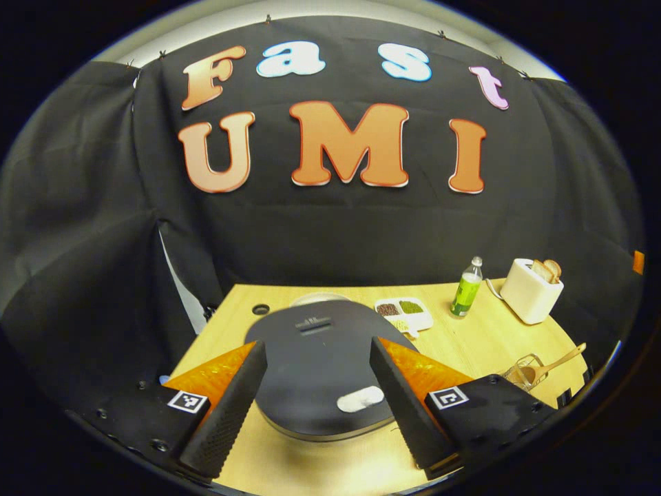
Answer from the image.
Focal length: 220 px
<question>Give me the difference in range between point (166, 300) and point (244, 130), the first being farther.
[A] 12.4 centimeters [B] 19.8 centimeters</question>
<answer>B</answer>
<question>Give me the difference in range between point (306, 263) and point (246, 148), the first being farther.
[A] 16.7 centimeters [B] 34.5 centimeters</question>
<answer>A</answer>
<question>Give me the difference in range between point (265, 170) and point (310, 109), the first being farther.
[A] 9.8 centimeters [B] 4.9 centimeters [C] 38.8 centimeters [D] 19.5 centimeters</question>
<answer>A</answer>
